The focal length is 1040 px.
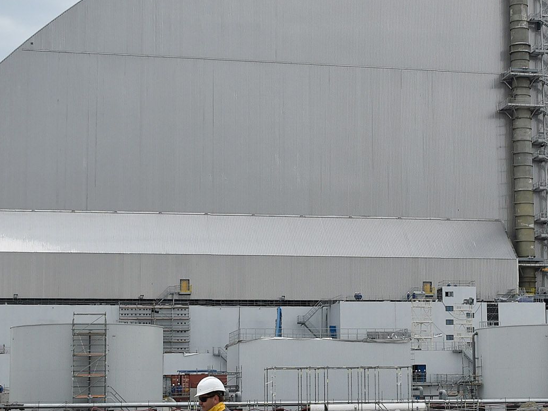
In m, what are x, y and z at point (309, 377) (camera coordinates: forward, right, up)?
(55.49, 1.89, -9.20)

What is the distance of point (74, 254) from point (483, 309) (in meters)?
26.4

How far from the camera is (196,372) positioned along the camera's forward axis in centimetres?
6498

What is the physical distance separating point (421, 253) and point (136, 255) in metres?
19.0

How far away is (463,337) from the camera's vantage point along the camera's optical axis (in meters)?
65.9

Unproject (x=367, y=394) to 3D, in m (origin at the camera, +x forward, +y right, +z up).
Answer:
(56.17, 5.05, -10.30)

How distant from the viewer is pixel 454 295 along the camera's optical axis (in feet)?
219

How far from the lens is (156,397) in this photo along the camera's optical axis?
52478 mm

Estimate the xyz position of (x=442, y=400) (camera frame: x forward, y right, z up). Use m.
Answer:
(55.24, 9.04, -10.46)

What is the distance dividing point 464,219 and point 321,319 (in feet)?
44.9

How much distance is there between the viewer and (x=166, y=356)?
65444 millimetres

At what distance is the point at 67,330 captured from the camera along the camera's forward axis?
5157 centimetres

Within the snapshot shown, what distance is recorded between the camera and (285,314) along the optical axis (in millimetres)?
68473

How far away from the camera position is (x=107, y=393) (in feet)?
167

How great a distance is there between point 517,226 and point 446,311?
1056 centimetres

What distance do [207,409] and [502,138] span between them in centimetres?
6788

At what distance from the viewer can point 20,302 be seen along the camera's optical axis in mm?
66896

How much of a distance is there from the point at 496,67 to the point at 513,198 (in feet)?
32.1
